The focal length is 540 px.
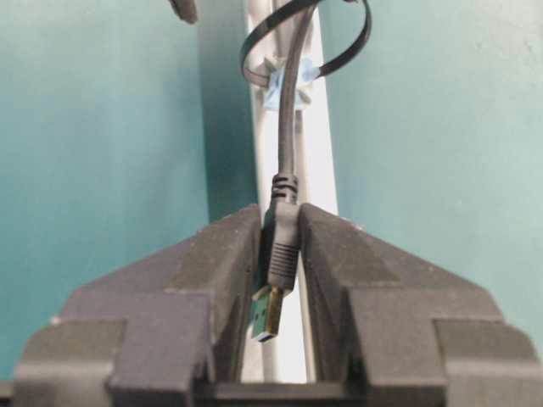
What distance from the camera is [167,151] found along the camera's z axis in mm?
236

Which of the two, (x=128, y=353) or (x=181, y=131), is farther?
(x=181, y=131)

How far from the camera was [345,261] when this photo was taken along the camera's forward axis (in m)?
0.10

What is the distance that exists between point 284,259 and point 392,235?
0.319 ft

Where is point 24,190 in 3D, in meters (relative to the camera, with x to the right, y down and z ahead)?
(-0.101, -0.004, 0.230)

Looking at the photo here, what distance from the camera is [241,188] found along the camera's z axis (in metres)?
0.23

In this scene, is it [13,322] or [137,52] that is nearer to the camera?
[13,322]

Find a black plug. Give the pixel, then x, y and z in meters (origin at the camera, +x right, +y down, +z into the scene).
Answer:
(280, 237), at (0.005, 0.011, 0.153)

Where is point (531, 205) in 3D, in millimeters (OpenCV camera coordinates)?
(120, 2, 240)

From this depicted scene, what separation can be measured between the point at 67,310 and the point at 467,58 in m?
0.23

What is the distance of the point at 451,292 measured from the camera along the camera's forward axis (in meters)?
0.08

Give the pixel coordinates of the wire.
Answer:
(291,128)

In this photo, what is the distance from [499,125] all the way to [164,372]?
0.22m

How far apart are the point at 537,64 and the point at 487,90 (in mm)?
28

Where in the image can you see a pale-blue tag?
(277, 85)

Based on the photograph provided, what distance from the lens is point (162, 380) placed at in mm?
64

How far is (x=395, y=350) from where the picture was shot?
69 millimetres

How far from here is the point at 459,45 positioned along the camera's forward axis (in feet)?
0.82

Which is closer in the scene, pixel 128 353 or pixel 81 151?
pixel 128 353

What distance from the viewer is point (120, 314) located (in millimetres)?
75
